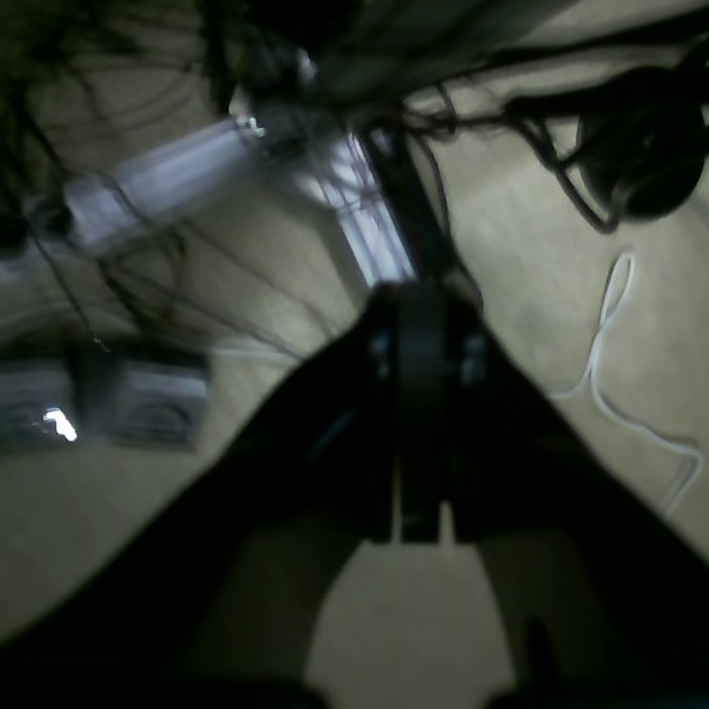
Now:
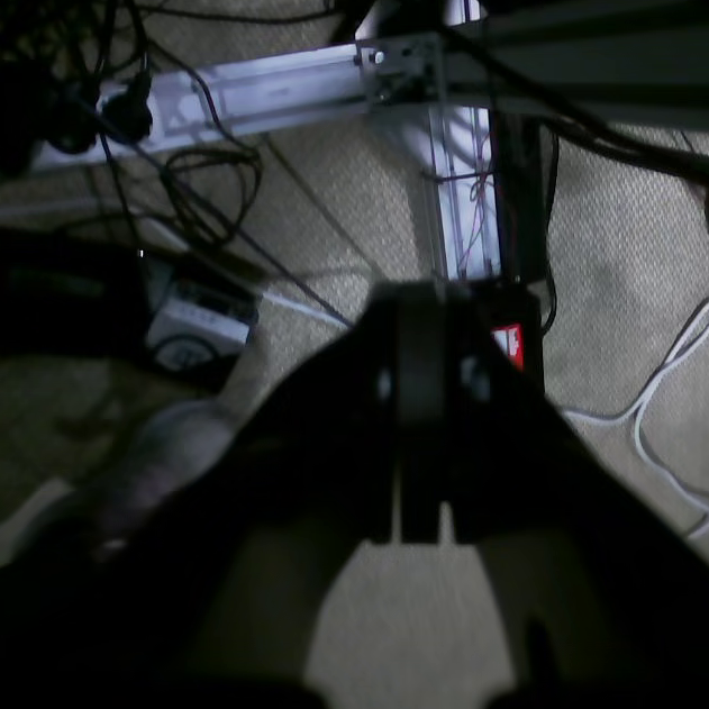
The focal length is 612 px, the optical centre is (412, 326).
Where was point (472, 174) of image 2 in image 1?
[364, 200]
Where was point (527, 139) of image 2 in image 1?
[399, 158]
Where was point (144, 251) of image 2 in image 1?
[99, 339]
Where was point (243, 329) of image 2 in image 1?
[202, 385]
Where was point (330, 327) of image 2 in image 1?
[281, 366]
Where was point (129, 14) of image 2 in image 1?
[37, 139]
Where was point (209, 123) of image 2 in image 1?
[125, 211]
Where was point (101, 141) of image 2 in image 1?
[34, 243]
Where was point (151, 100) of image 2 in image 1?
[68, 200]
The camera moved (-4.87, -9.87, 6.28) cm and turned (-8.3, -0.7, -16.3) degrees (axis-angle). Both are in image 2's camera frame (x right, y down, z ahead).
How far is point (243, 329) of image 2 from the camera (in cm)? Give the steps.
In image 1: (202, 385)
Lens distortion: small
Corrected for the turn = (202, 385) rotated by (8.3, 0.7, 16.3) degrees = (214, 237)
Disparity in y = 237 - 329 = -92 px
Pixels from centre = 237 - 326 = -89 px
Depth = (focal length * move down - pixels from centre * move ahead) / disparity = (612 * (-9.87) - (-89) * 6.28) / (-92) = (-6040.44 - (-558.92)) / (-92) = -5481.52 / (-92) = 59.6 cm
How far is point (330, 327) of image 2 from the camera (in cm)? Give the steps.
In image 1: (281, 366)
Lens distortion: small
Corrected for the turn = (281, 366) rotated by (8.3, 0.7, 16.3) degrees = (295, 241)
Disparity in y = 241 - 327 = -86 px
Pixels from centre = 241 - 326 = -85 px
Depth = (focal length * move down - pixels from centre * move ahead) / disparity = (612 * (-9.87) - (-85) * 6.28) / (-86) = (-6040.44 - (-533.8)) / (-86) = -5506.64 / (-86) = 64.0 cm
